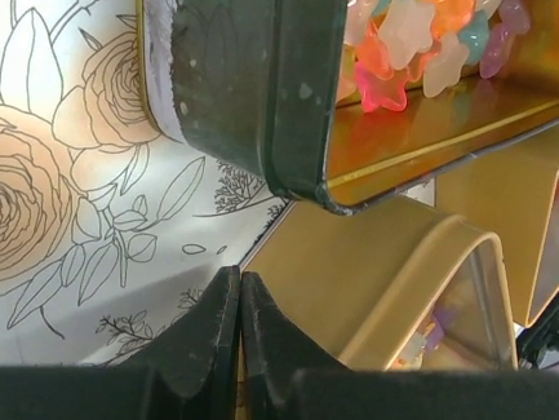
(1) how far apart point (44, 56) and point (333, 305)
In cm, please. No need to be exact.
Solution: 10 cm
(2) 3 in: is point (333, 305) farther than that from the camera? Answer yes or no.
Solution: yes
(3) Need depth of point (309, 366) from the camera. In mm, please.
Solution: 80 mm
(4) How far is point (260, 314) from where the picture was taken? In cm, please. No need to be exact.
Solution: 10 cm
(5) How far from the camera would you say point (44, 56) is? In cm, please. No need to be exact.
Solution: 10 cm
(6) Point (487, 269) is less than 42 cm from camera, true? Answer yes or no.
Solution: yes
